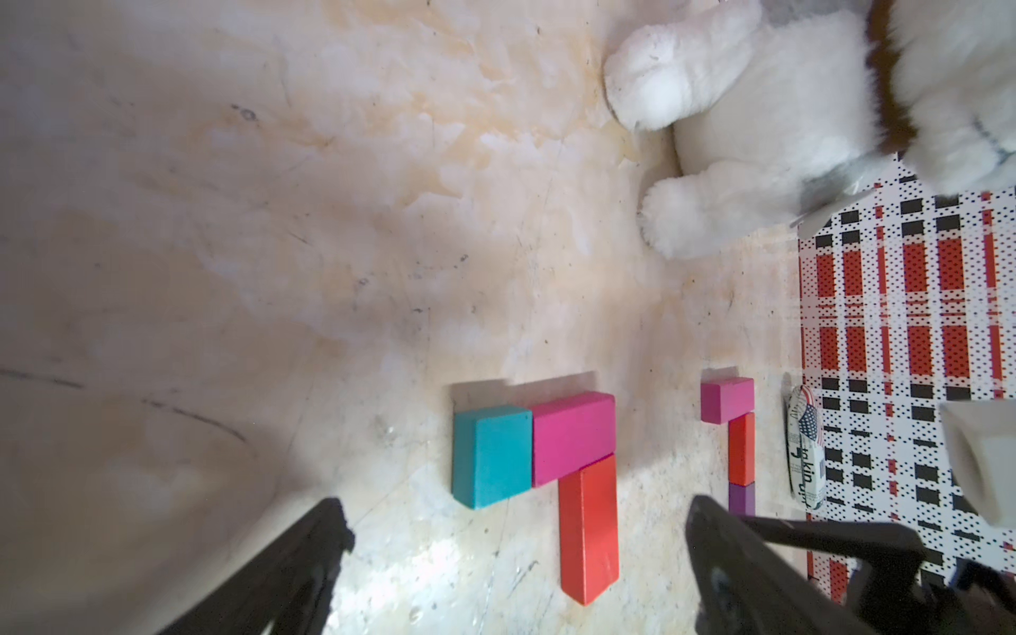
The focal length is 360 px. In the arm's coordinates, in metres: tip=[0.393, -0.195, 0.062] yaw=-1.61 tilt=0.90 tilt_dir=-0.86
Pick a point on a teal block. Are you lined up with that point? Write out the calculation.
Teal block: pixel (492, 457)
Going straight down, the gripper lands at: (425, 472)
Offset right in the image ≈ 0.019 m
Offset up in the image ≈ 0.005 m
Image right, in the arm's axes = (cos(yaw), sin(yaw)) = (cos(-1.61), sin(-1.61)) = (-0.039, -0.999)
Image up, in the arm's axes = (-sin(yaw), cos(yaw)) = (0.999, -0.039)
Move = offset right * image right + offset up * image up = 0.019 * (-0.039, -0.999) + 0.005 * (0.999, -0.039) = (0.004, -0.019) m
Target = tip + move = (0.393, -0.195) + (0.004, -0.019) = (0.397, -0.214) m
Length of the move = sqrt(0.004^2 + (-0.019)^2) = 0.019 m
Lined up (within 0.02 m)? 0.019 < 0.02, so yes
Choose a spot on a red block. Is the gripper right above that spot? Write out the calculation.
Red block: pixel (587, 490)
Going straight down, the gripper lands at: (425, 472)
Offset right in the image ≈ 0.078 m
Offset up in the image ≈ -0.021 m
Image right, in the arm's axes = (cos(yaw), sin(yaw)) = (cos(-1.61), sin(-1.61)) = (-0.039, -0.999)
Image up, in the arm's axes = (-sin(yaw), cos(yaw)) = (0.999, -0.039)
Move = offset right * image right + offset up * image up = 0.078 * (-0.039, -0.999) + (-0.021) * (0.999, -0.039) = (-0.024, -0.077) m
Target = tip + move = (0.393, -0.195) + (-0.024, -0.077) = (0.369, -0.272) m
Length of the move = sqrt((-0.024)^2 + (-0.077)^2) = 0.081 m
Lined up (within 0.02 m)? 0.081 >= 0.02, so no
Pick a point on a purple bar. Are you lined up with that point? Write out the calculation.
Purple bar: pixel (742, 492)
Going straight down, the gripper lands at: (425, 472)
Offset right in the image ≈ 0.313 m
Offset up in the image ≈ -0.079 m
Image right, in the arm's axes = (cos(yaw), sin(yaw)) = (cos(-1.61), sin(-1.61)) = (-0.039, -0.999)
Image up, in the arm's axes = (-sin(yaw), cos(yaw)) = (0.999, -0.039)
Move = offset right * image right + offset up * image up = 0.313 * (-0.039, -0.999) + (-0.079) * (0.999, -0.039) = (-0.091, -0.310) m
Target = tip + move = (0.393, -0.195) + (-0.091, -0.310) = (0.302, -0.505) m
Length of the move = sqrt((-0.091)^2 + (-0.310)^2) = 0.323 m
Lined up (within 0.02 m)? 0.323 >= 0.02, so no
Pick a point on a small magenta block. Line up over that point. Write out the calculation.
Small magenta block: pixel (728, 395)
Going straight down, the gripper lands at: (425, 472)
Offset right in the image ≈ 0.266 m
Offset up in the image ≈ 0.007 m
Image right, in the arm's axes = (cos(yaw), sin(yaw)) = (cos(-1.61), sin(-1.61)) = (-0.039, -0.999)
Image up, in the arm's axes = (-sin(yaw), cos(yaw)) = (0.999, -0.039)
Move = offset right * image right + offset up * image up = 0.266 * (-0.039, -0.999) + 0.007 * (0.999, -0.039) = (-0.003, -0.266) m
Target = tip + move = (0.393, -0.195) + (-0.003, -0.266) = (0.390, -0.461) m
Length of the move = sqrt((-0.003)^2 + (-0.266)^2) = 0.266 m
Already lined up (within 0.02 m)? 0.266 >= 0.02, so no
